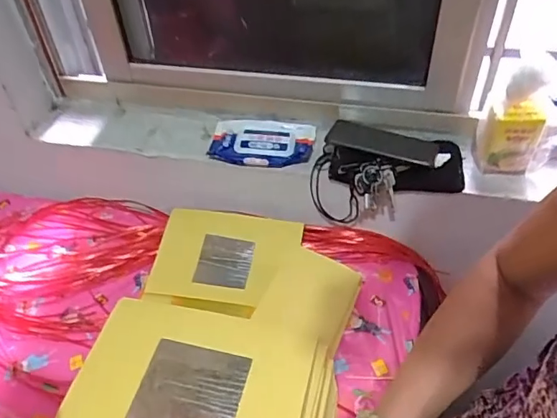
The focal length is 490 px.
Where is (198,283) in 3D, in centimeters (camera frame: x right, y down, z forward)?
(-12.8, 11.9, 78.5)

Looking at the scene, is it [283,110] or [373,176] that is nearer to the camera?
[373,176]

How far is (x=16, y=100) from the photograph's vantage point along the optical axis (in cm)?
88.4

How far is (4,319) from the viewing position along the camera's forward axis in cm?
76.7

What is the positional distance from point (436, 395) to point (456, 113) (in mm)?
492

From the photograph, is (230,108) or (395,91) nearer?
(395,91)

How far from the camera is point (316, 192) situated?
0.79 m

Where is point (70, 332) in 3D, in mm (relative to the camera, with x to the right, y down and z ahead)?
(-317, 189, 748)

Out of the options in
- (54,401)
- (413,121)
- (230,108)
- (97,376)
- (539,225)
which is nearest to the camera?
(539,225)

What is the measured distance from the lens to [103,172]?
0.91m

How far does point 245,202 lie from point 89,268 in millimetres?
283

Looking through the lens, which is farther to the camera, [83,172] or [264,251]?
[83,172]

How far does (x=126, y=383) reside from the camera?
490 mm

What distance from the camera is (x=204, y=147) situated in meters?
0.85

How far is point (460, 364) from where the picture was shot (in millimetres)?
402

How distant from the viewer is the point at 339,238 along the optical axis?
0.81 meters

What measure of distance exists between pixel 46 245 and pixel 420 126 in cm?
67.9

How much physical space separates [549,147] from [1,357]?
84.5cm

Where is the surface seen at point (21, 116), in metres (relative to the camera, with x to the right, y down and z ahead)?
(-0.471, -0.169, 0.897)

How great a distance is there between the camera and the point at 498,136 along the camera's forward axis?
68.5cm

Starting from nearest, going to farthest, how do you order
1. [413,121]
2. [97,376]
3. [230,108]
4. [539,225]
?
1. [539,225]
2. [97,376]
3. [413,121]
4. [230,108]

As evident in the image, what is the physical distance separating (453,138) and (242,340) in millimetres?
476

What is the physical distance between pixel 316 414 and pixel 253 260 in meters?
0.35
